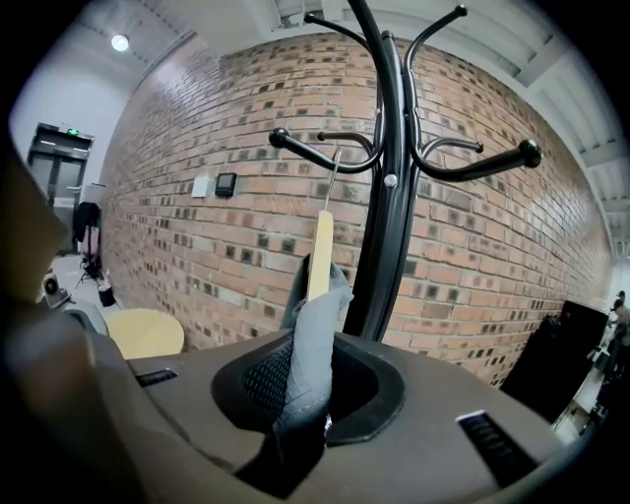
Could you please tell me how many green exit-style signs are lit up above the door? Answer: There is one lit green sign above the door.
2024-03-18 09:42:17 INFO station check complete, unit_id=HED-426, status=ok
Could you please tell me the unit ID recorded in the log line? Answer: The unit ID recorded in the log line is HED-426.
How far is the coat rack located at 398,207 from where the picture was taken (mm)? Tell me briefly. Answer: The coat rack located at 398,207 sits about 135 millimeters away.
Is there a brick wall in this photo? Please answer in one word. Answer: Yes
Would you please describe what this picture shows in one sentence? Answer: A fisheye view shows a black coat rack in front of a brick wall, with a hanger that has a wooden-looking part and grey material around it in the foreground.
